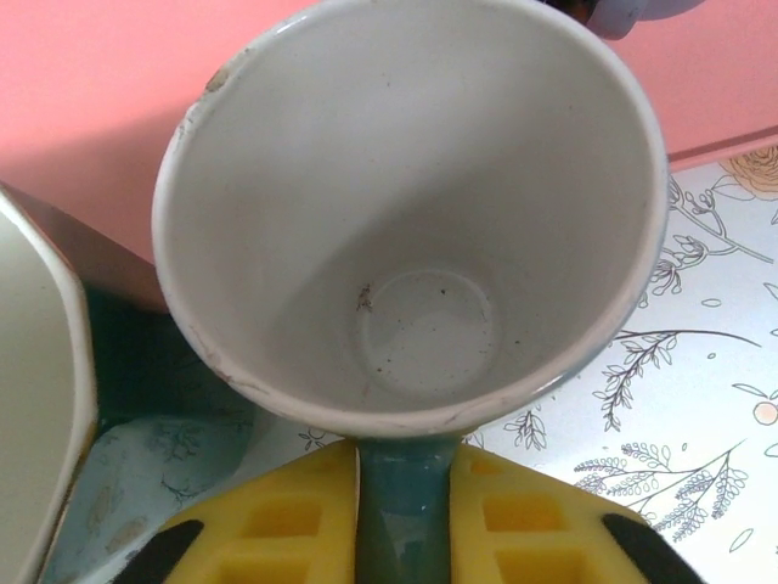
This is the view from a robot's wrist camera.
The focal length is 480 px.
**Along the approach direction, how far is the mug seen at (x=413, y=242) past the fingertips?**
Estimated 7.1 centimeters.

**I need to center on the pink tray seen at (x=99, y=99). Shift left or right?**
From what I can see, left.

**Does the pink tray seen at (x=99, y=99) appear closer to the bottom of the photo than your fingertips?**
No.

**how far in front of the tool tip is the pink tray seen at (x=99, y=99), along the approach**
14.3 centimeters or so.

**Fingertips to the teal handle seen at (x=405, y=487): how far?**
Roughly 1.6 centimeters.

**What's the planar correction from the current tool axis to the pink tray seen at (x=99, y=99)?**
Go 12.6 centimeters left and 5.9 centimeters up.

